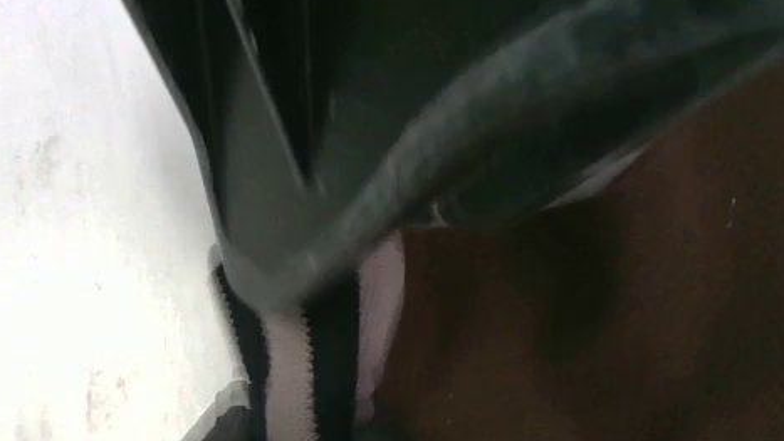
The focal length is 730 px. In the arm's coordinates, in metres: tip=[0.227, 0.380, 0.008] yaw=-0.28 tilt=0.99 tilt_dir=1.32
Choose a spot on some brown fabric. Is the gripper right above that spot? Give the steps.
Brown fabric: at (689, 352)
Where the gripper would land: (300, 398)
Offset right in the image ~ 0.081 m
Offset up in the image ~ 0.010 m
Image right, in the arm's axes = (cos(yaw), sin(yaw)) = (cos(-0.28), sin(-0.28)) = (0.961, -0.276)
Image up, in the arm's axes = (-sin(yaw), cos(yaw)) = (0.276, 0.961)
Move = offset right * image right + offset up * image up = 0.081 * (0.961, -0.276) + 0.010 * (0.276, 0.961) = (0.081, -0.013) m
Goal = tip + move = (0.227, 0.380) + (0.081, -0.013) = (0.308, 0.367) m
Distance to move = sqrt(0.081**2 + (-0.013)**2) = 0.082 m
Lined up (within 0.02 m)? 0.082 >= 0.02, so no
